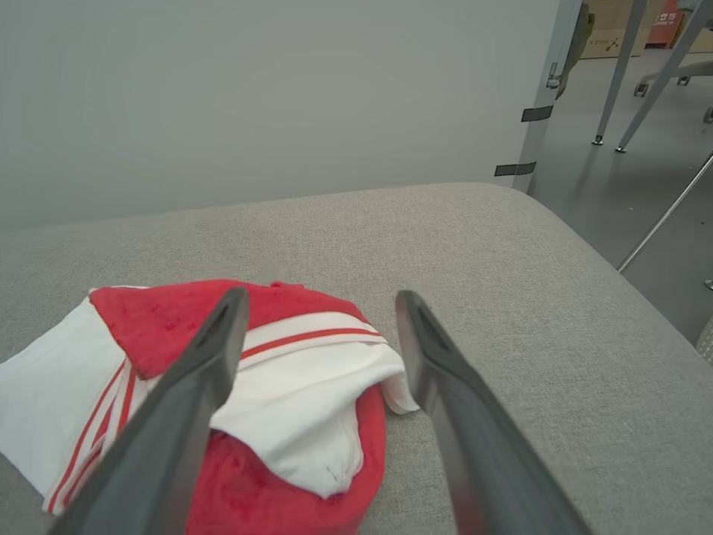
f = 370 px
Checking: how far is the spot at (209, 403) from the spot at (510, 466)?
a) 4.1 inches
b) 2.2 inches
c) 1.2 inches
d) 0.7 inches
b
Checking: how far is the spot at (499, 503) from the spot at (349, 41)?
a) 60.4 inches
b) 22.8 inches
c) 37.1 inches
b
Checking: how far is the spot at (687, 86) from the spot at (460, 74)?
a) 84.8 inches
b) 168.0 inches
a
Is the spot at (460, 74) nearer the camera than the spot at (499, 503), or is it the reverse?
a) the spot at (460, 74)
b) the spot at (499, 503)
b
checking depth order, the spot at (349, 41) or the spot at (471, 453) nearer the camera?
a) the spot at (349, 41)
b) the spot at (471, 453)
b
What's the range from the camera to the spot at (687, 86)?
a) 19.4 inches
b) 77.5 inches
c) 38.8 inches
b
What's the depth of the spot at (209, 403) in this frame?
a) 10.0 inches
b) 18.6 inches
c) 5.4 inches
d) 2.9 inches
d
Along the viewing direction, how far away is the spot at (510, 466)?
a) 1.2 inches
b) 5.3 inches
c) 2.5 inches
c
